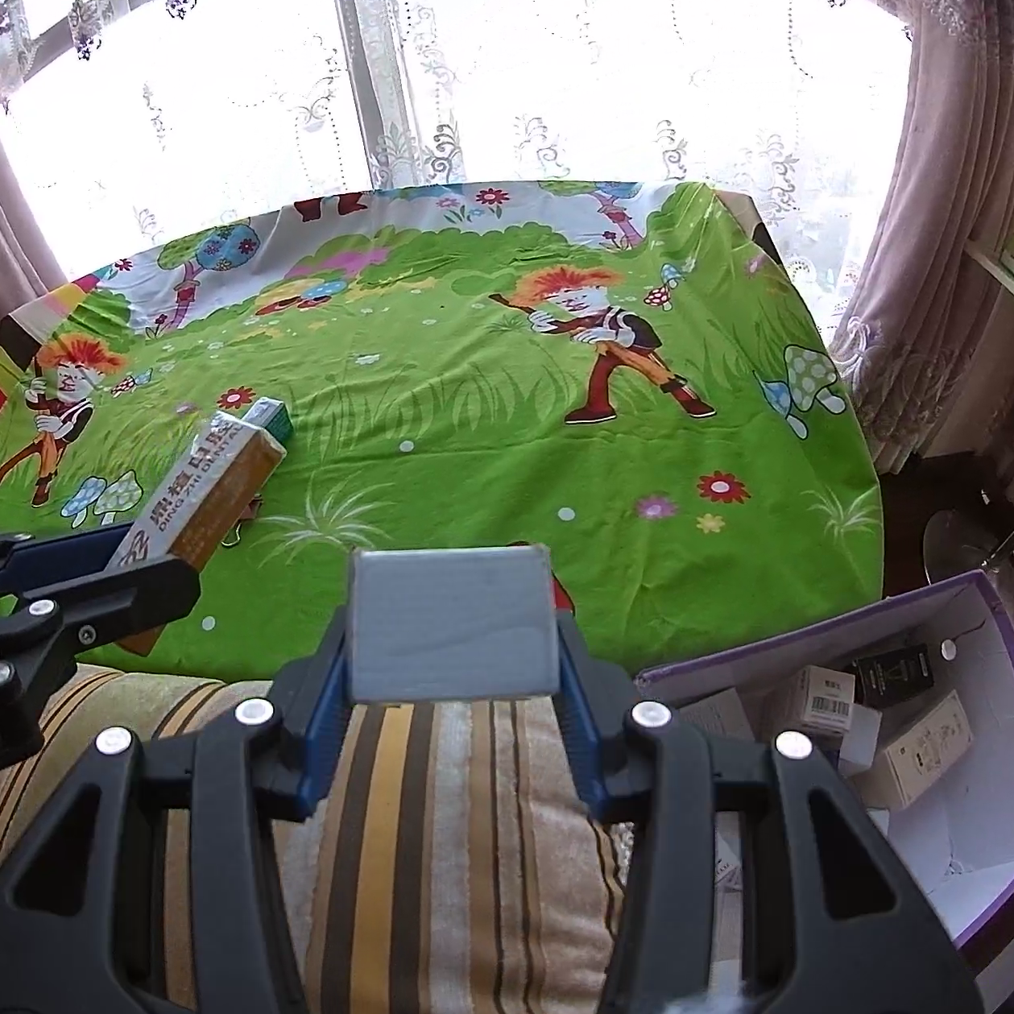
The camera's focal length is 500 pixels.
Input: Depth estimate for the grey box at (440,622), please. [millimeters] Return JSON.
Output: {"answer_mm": 100}
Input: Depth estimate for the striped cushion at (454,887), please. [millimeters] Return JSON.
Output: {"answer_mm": 108}
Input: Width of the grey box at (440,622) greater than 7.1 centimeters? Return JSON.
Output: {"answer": false}
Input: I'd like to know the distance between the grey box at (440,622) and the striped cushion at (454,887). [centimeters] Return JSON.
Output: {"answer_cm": 8.8}
